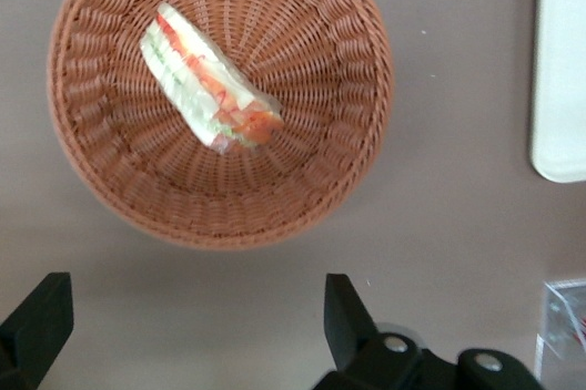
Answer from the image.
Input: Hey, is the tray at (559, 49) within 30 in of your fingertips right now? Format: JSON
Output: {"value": true}
